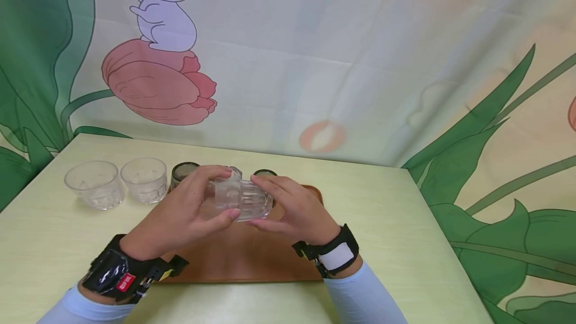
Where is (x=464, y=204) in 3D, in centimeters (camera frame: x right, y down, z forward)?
(42.7, 12.2, 60.4)

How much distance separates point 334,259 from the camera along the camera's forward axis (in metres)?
0.360

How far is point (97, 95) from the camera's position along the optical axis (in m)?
0.561

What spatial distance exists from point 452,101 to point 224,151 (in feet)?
2.134

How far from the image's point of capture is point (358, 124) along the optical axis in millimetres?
700

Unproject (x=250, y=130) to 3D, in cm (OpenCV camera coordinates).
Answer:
(-11.9, -9.3, 65.6)

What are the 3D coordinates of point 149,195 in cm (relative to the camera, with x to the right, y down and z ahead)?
(-31.4, 8.4, 52.5)

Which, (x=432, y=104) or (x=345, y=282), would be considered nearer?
(x=345, y=282)

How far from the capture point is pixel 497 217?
0.516 metres

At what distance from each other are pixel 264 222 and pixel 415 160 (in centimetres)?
62.7

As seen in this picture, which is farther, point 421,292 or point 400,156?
point 400,156

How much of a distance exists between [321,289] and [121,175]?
480 mm

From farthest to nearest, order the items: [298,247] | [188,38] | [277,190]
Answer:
1. [188,38]
2. [298,247]
3. [277,190]

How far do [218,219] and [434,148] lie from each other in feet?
2.203

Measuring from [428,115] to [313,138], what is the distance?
338 millimetres

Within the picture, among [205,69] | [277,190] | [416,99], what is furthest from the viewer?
[416,99]

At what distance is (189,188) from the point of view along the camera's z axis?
0.310 metres

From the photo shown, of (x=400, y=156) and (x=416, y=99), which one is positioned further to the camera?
(x=400, y=156)

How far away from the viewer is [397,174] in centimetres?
82.6

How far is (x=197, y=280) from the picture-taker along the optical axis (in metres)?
0.445

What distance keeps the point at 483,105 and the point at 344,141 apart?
13.98 inches

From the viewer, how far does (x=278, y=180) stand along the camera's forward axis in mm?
374

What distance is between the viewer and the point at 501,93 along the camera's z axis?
53.5cm
